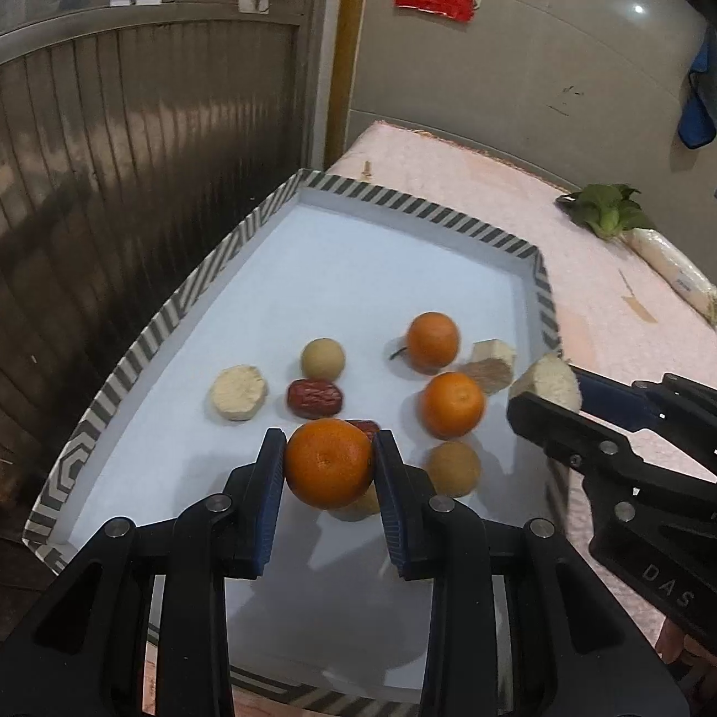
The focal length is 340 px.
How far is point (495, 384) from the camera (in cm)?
18.5
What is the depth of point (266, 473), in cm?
9.2
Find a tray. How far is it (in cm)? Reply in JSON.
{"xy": [419, 207], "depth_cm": 26.3}
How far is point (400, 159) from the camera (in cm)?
41.4
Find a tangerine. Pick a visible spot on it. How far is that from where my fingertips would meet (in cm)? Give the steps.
Where the fingertips would meet: at (326, 448), depth: about 13.1 cm
Tangerine: at (328, 462), depth: about 10.6 cm
Ahead = object depth - fingertip depth = 10.6 - 13.1 = -2.5 cm
Right of the fingertips: about 0.1 cm
Down from the fingertips: about -0.2 cm
Straight-line distance = sqrt(ahead^2 + right^2 + down^2) = sqrt((-2.5)^2 + 0.1^2 + (-0.2)^2) = 2.5 cm
